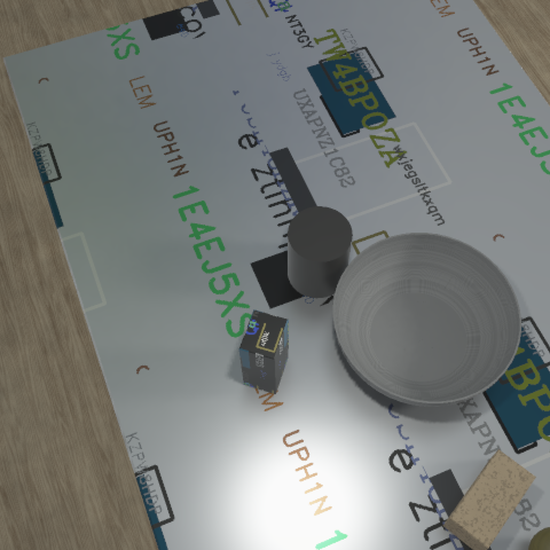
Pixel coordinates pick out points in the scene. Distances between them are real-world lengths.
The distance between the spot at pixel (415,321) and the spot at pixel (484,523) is 187 mm.
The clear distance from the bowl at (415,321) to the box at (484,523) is 45 mm.
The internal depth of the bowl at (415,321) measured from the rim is 48 mm.
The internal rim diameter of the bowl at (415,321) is 155 mm.
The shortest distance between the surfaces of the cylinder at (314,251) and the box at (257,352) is 63 mm.
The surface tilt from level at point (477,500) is 0°.
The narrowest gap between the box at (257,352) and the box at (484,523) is 173 mm.
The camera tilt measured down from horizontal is 62°.
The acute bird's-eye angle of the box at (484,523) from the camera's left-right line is 50°.
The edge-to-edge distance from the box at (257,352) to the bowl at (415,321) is 39 mm.
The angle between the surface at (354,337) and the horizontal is 40°.
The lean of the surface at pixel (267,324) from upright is 90°.
